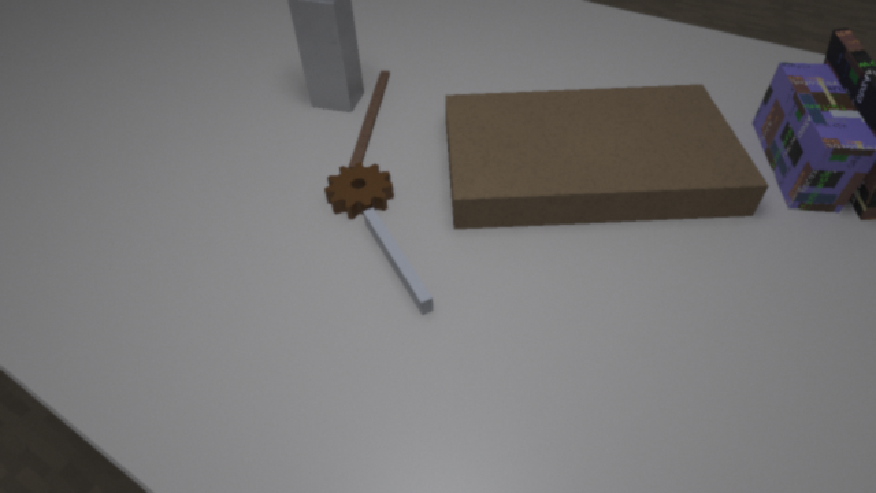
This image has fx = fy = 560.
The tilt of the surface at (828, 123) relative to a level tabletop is 0°.
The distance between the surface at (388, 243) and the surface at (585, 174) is 6 in.
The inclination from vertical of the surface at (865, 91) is 11°.
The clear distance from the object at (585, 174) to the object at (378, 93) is 3 in.
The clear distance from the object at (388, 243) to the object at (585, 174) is 2 in.
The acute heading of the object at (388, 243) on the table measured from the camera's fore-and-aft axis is 26°.
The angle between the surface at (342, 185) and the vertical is 90°.
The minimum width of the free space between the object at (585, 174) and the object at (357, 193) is 2 in.
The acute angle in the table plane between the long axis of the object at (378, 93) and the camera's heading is 8°.
